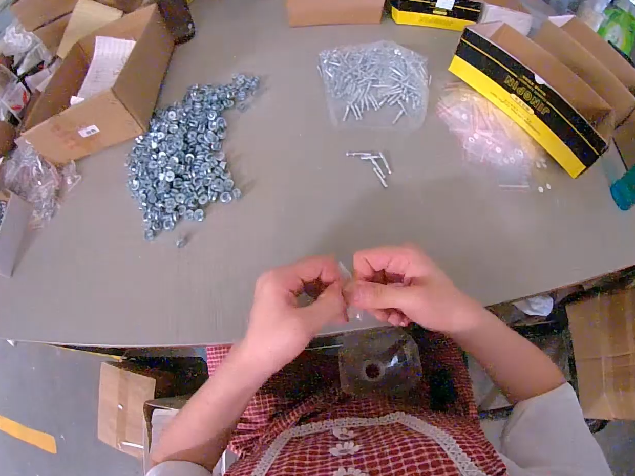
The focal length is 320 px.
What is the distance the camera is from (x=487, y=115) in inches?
16.94

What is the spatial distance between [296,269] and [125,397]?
0.92 meters

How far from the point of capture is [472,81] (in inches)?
17.68

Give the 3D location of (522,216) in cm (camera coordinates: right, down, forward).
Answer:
(30.0, -3.3, 39.0)

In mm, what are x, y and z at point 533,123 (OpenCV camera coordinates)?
(352, -192, 401)

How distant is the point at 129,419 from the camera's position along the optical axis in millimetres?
754

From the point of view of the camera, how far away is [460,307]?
0.28 metres

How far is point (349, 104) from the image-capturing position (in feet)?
1.54

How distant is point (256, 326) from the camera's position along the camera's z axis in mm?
268

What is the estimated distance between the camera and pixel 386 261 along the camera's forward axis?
28.2 centimetres

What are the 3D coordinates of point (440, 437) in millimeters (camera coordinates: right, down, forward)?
(111, 183, 230)

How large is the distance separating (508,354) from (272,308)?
0.883 feet

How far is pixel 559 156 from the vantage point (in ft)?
1.28

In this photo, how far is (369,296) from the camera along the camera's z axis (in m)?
0.27
